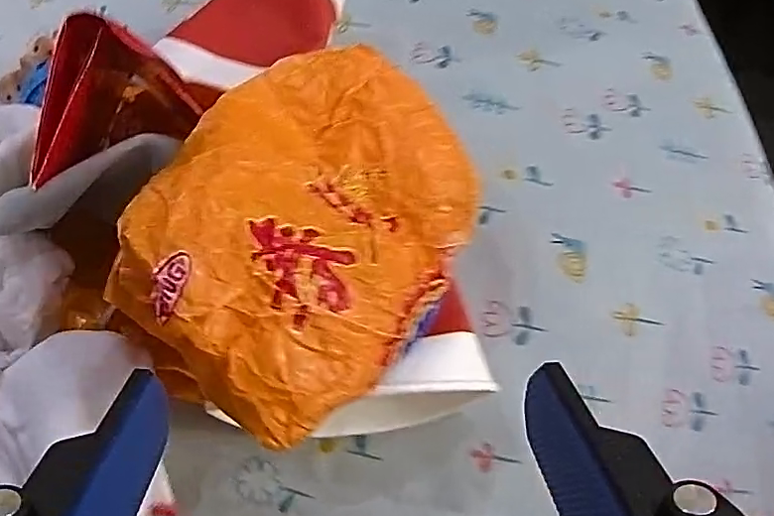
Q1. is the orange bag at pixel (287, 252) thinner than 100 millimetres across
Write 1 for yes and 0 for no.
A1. 1

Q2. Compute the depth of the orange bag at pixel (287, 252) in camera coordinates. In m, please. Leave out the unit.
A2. 0.156

